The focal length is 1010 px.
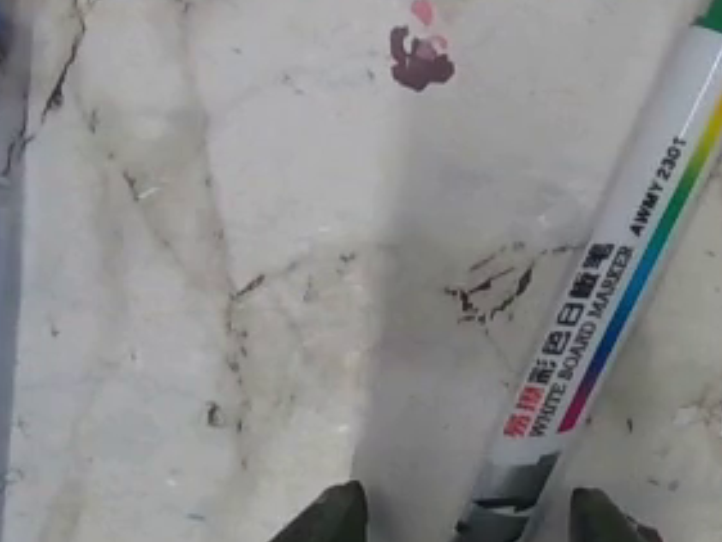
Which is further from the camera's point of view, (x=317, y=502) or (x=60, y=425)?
(x=60, y=425)

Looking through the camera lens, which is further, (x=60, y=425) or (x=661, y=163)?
(x=60, y=425)

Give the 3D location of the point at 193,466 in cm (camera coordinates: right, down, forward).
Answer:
(-2.5, 3.0, 15.7)

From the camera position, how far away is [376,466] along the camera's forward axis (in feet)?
0.498

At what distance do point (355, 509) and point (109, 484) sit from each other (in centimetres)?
4.5

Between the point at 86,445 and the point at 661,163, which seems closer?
the point at 661,163

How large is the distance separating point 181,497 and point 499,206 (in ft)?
0.218

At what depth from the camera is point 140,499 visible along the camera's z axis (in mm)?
160

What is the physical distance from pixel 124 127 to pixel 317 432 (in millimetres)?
52

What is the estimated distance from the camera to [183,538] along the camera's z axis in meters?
0.159

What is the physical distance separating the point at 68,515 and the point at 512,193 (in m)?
0.085

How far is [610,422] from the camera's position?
0.144m

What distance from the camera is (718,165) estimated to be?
13.7 cm

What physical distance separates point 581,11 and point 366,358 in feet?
0.189

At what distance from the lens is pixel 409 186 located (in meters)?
0.146

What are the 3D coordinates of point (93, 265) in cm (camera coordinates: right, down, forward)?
(-3.9, 0.0, 15.7)

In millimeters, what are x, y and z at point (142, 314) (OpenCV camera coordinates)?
(-32, 7, 156)

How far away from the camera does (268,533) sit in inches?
6.15

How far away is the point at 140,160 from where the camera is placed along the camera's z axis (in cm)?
15.4

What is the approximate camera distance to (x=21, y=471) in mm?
163

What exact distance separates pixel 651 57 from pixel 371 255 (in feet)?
0.158
